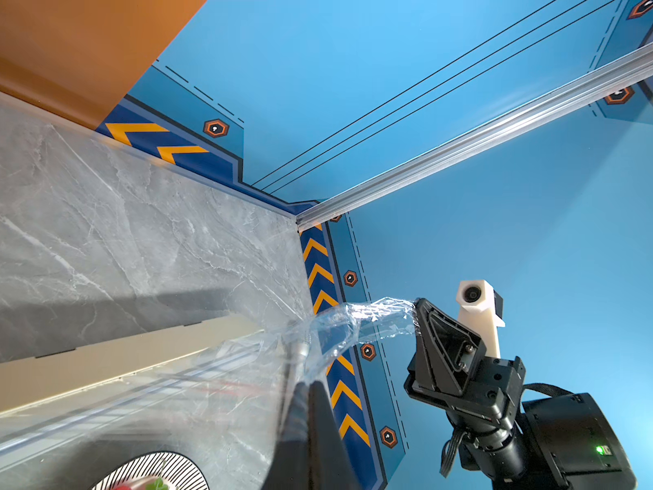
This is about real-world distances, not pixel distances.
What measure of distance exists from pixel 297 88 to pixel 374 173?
0.383 m

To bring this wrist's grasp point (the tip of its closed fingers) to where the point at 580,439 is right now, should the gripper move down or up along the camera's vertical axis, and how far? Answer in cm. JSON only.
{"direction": "down", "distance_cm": 11.2}

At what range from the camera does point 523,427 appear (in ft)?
0.957

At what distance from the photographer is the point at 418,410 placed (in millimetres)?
695

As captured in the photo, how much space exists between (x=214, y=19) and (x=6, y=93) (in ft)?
0.959

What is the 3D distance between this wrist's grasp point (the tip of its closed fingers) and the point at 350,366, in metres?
0.746

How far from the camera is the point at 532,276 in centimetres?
62.0

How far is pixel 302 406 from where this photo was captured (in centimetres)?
8.0

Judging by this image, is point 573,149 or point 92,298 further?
point 573,149

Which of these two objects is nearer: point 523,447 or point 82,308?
point 523,447

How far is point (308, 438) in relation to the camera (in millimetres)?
70

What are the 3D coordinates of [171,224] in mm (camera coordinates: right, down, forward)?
(-274, -34, 467)

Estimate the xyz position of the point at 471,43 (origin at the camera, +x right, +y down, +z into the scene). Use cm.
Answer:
(23.4, -30.7, 45.6)

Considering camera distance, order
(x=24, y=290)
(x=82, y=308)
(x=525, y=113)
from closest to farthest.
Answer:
(x=24, y=290)
(x=82, y=308)
(x=525, y=113)

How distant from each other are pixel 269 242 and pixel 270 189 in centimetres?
13.6

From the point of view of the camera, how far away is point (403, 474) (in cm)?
68.8

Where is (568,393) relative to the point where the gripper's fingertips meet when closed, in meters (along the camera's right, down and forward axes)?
(0.254, 0.094, 0.204)

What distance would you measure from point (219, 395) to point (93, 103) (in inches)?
18.22

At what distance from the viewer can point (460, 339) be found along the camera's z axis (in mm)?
289

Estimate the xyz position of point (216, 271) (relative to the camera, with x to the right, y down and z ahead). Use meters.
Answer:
(-0.216, 0.048, 0.521)

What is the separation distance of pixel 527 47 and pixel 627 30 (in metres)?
0.184

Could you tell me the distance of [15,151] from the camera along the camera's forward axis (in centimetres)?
30.8

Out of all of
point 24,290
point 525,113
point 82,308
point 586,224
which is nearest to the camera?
point 24,290

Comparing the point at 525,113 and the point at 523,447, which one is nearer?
the point at 523,447

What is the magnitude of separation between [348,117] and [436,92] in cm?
17.4

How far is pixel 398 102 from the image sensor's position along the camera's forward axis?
1.775 ft

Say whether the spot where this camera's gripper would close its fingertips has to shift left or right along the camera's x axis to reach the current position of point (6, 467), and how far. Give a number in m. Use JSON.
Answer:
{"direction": "left", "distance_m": 0.290}
